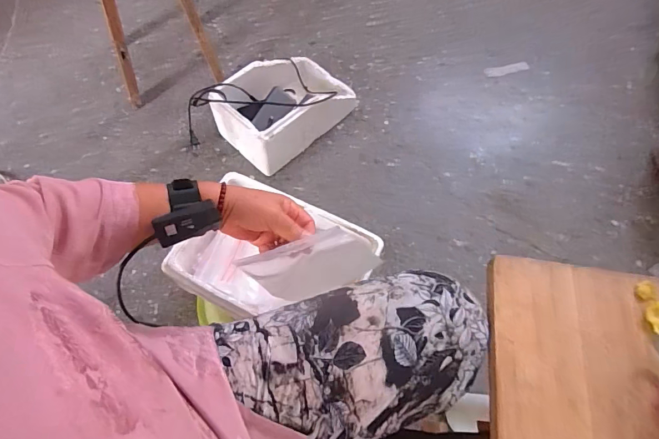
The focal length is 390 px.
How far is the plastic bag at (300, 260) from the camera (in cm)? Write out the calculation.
Edges: (259, 285), (370, 242)
Actual size ~ 15.5 cm
Apparent size = sqrt((370 - 259)**2 + (285 - 242)**2) = 119 px
Distance = focal length * actual size / apparent size = 390 * 15.5 / 119 = 50.8 cm
